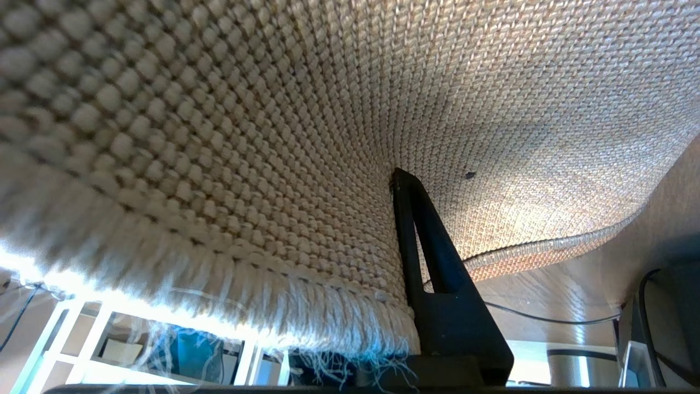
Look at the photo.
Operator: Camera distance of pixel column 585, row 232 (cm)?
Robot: 17.7 cm, roughly.
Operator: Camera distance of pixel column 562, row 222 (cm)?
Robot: 17.1 cm, roughly.
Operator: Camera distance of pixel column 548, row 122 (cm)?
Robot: 12.5 cm, roughly.
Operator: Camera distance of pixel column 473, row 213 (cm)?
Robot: 15.9 cm, roughly.
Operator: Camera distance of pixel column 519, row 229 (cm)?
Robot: 17.0 cm, roughly.
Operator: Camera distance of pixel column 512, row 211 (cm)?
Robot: 16.1 cm, roughly.
